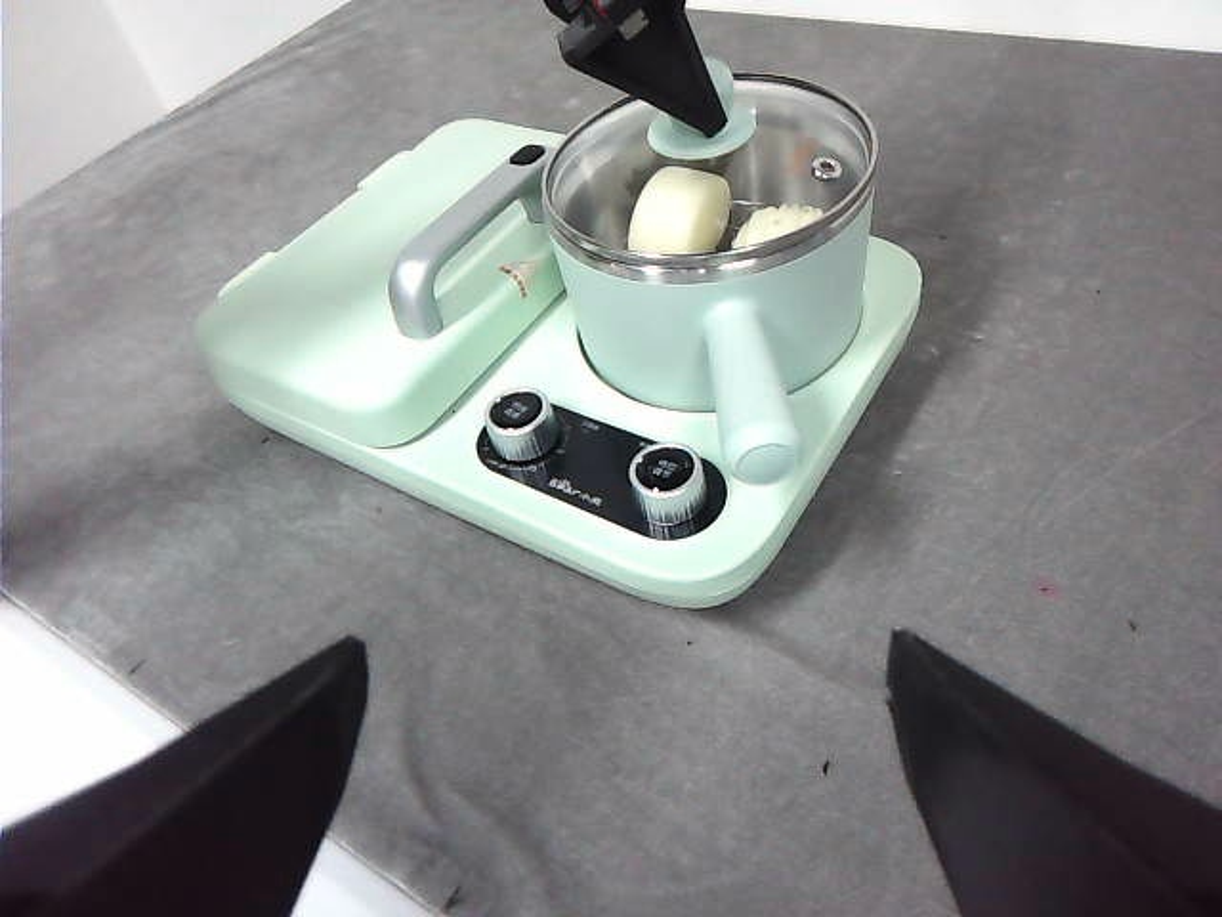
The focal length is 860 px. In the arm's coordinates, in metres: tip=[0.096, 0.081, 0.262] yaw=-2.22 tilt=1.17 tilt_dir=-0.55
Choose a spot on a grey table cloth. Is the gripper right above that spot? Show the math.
Grey table cloth: pixel (583, 749)
Going straight down, the gripper lands: below the image
Gap right in the image ≈ -0.070 m
Gap up in the image ≈ 0.112 m
Image right, in the arm's axes = (cos(yaw), sin(yaw)) = (cos(-2.22), sin(-2.22)) = (-0.605, -0.797)
Image up, in the arm's axes = (-sin(yaw), cos(yaw)) = (0.797, -0.605)
Move = gap right · image right + gap up · image up = -0.070 · (-0.605, -0.797) + 0.112 · (0.797, -0.605) = (0.132, -0.012) m
Goal = tip + move = (0.096, 0.081) + (0.132, -0.012) = (0.228, 0.069) m
Distance to move = √(0.132² + (-0.012)²) = 0.133 m
Lined up (within 0.02 m)? 0.133 ≥ 0.02, so no
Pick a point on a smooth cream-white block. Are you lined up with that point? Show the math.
Smooth cream-white block: pixel (680, 214)
Going straight down, the gripper lands: below the image
Gap right in the image ≈ 0.001 m
Gap up in the image ≈ 0.318 m
Image right, in the arm's axes = (cos(yaw), sin(yaw)) = (cos(-2.22), sin(-2.22)) = (-0.605, -0.797)
Image up, in the arm's axes = (-sin(yaw), cos(yaw)) = (0.797, -0.605)
Move = gap right · image right + gap up · image up = 0.001 · (-0.605, -0.797) + 0.318 · (0.797, -0.605) = (0.253, -0.193) m
Goal = tip + move = (0.096, 0.081) + (0.253, -0.193) = (0.349, -0.112) m
Distance to move = √(0.253² + (-0.193)²) = 0.318 m
Lined up (within 0.02 m)? 0.318 ≥ 0.02, so no
